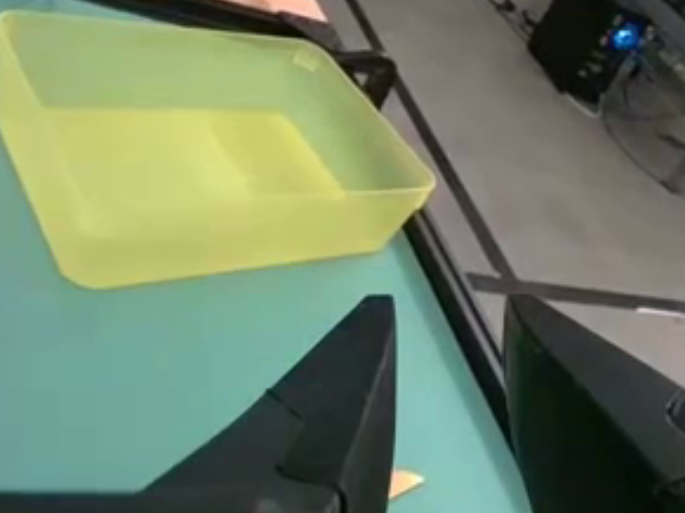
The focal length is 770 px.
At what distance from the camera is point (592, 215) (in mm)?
2701

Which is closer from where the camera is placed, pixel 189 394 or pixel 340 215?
pixel 189 394

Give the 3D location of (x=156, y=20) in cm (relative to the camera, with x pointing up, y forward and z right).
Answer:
(21.4, 68.9, -16.6)

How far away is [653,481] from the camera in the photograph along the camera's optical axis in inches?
2.48

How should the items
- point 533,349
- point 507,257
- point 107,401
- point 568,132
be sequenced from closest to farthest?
point 533,349 → point 107,401 → point 507,257 → point 568,132

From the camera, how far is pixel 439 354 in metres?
0.506

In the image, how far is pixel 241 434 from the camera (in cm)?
6.8

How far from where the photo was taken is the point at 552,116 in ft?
10.639

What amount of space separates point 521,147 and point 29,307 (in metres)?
2.666

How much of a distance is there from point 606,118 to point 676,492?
369.5 centimetres

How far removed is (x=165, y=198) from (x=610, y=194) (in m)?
2.659

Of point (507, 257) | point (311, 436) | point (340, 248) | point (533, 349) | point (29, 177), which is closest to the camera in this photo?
point (311, 436)

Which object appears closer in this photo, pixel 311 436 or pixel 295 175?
pixel 311 436

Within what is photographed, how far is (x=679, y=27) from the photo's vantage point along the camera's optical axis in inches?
128.90

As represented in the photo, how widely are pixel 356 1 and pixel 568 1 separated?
105.4cm

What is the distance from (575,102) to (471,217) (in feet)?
4.811

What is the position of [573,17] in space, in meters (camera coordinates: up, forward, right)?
(1.138, 3.511, 1.102)

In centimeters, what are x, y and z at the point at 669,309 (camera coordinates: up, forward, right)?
(-16.9, 241.1, 105.5)

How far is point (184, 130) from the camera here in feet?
1.882

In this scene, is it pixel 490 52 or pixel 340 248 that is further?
pixel 490 52

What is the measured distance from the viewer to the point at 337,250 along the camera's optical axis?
0.527m

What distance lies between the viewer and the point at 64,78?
51.3 cm

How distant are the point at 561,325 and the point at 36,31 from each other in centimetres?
46.8
